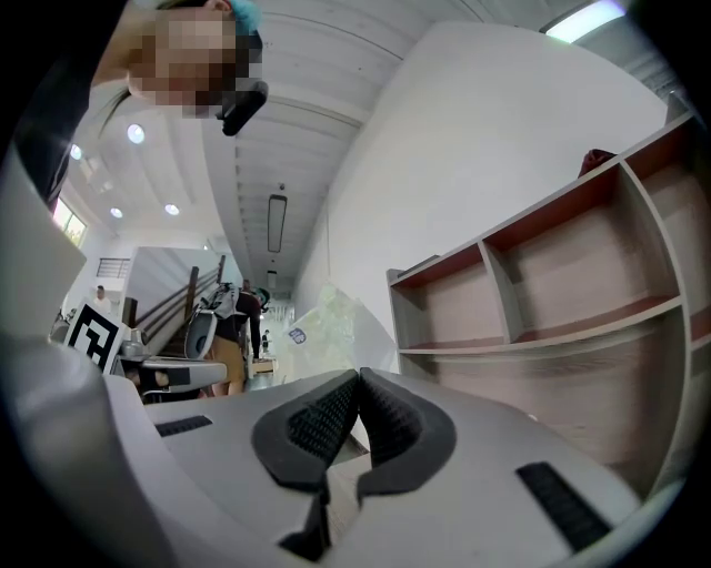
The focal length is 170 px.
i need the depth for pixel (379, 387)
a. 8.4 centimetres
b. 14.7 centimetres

a

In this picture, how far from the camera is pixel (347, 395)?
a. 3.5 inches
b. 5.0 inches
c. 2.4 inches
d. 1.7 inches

a

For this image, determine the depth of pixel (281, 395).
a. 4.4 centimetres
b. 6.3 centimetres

b

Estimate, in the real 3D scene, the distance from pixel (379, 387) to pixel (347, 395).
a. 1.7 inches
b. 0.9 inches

b

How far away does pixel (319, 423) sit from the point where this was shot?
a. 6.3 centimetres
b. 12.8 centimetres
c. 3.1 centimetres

a

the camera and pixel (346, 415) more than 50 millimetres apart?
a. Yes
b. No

a

